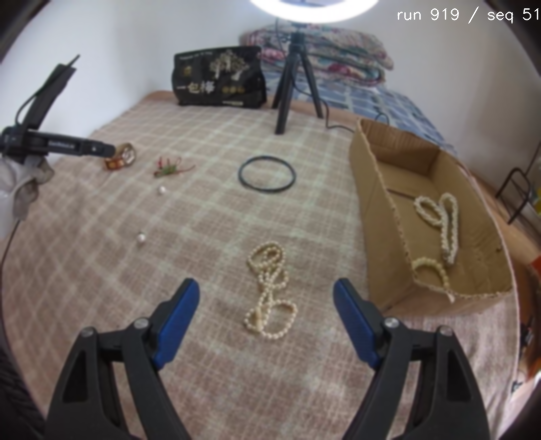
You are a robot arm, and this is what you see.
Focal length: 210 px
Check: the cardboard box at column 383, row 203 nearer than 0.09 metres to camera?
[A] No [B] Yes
[A] No
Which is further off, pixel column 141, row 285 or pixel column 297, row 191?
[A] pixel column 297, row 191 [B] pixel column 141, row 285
[A] pixel column 297, row 191
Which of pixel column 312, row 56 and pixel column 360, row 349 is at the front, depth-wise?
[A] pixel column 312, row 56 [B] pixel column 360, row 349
[B] pixel column 360, row 349
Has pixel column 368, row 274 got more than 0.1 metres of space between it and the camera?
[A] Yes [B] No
[A] Yes
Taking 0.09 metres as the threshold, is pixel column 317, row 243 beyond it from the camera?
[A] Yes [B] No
[A] Yes
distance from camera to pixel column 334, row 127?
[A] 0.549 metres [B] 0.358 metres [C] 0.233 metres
[B] 0.358 metres
